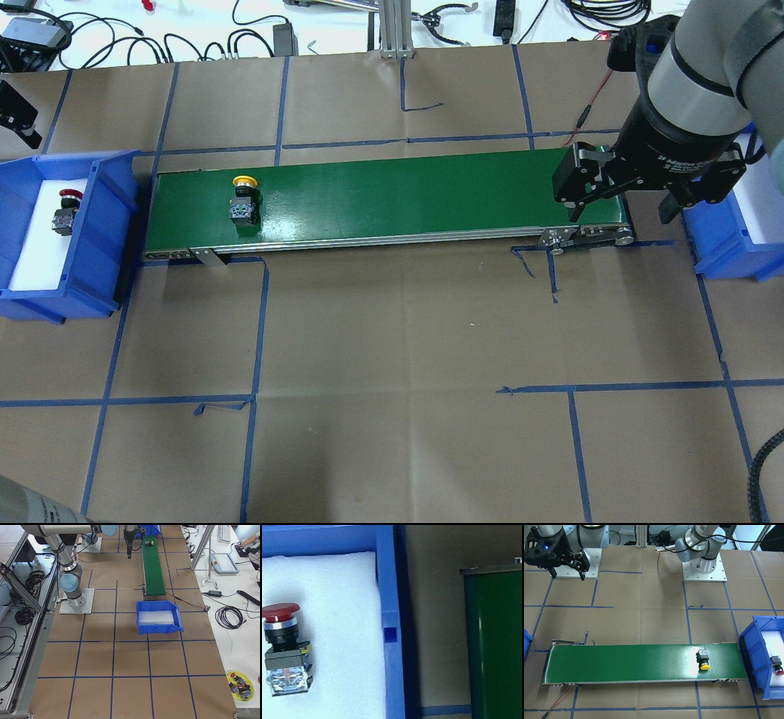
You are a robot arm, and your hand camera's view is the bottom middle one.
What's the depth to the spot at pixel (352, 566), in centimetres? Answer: 36.2 centimetres.
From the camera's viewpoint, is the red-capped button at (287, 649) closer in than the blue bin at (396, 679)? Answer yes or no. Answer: No.
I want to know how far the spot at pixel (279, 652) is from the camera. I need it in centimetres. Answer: 34.5 centimetres.
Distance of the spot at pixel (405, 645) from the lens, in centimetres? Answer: 40.6 centimetres.
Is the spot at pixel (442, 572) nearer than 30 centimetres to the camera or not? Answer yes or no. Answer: No.
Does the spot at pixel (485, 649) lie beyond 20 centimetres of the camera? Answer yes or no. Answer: Yes.
